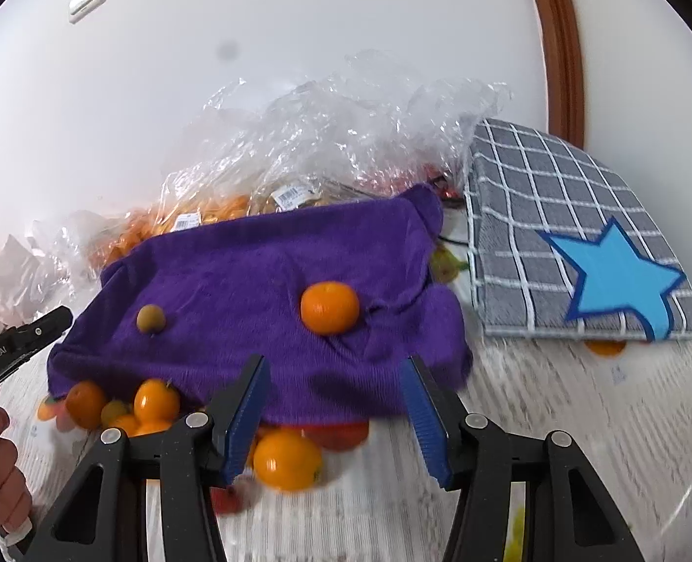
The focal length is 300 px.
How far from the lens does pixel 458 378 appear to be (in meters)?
0.156

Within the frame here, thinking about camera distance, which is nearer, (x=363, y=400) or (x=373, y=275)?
(x=363, y=400)

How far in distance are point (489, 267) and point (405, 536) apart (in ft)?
0.620

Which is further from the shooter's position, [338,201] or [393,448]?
[338,201]

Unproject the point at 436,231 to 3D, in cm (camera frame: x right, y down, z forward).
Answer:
(8.7, -4.7, 28.3)

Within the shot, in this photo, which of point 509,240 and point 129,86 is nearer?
point 509,240

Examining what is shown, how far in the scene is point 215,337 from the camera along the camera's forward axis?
0.225m

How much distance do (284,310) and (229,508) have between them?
155 millimetres

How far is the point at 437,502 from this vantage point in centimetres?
11.5

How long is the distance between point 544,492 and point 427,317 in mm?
138

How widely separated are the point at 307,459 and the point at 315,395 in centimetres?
3.5

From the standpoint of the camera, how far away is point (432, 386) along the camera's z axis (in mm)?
95

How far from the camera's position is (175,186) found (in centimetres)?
39.6

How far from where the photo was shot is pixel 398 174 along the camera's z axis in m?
0.330

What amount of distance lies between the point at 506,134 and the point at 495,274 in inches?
9.25

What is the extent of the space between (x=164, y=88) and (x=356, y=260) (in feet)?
1.409

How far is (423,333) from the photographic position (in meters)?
0.182

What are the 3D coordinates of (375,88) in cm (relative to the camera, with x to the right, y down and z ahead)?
(3.3, -20.1, 27.1)

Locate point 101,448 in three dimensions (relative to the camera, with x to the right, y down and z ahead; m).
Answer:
(-0.062, 0.043, 0.050)

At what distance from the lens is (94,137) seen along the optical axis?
14.54 inches

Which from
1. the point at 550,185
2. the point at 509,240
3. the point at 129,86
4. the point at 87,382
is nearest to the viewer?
the point at 87,382

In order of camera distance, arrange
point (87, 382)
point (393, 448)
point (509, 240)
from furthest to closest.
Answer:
point (509, 240) → point (87, 382) → point (393, 448)

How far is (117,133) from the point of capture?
0.377m
